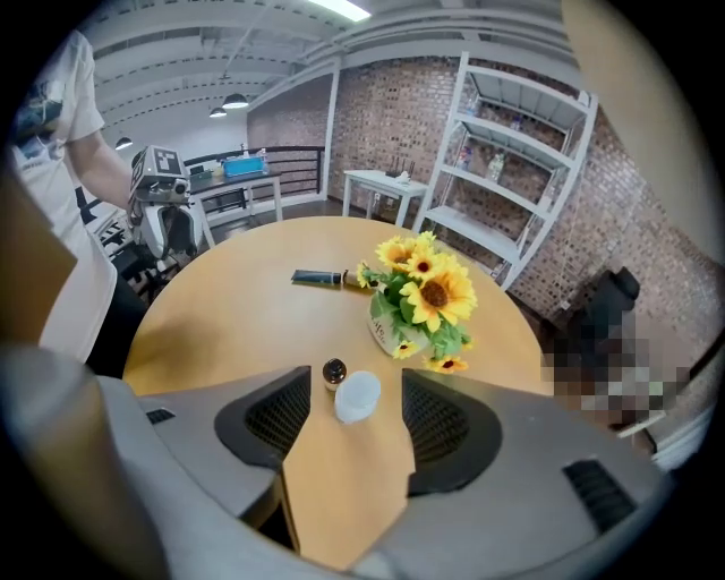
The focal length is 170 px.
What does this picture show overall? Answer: A wide-angle view past a gripper's two dark jaws shows a round wooden table with sunflowers in a pot, a dark tube and small containers, with a person at the left and a white shelf by a brick wall behind.
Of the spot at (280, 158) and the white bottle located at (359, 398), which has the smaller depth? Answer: The white bottle located at (359, 398)
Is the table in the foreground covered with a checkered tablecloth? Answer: No, it's bare.
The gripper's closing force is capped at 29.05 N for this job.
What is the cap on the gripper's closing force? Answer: The closing force is capped at 29.05 N.
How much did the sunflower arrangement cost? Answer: The photo can't tell me what it cost.
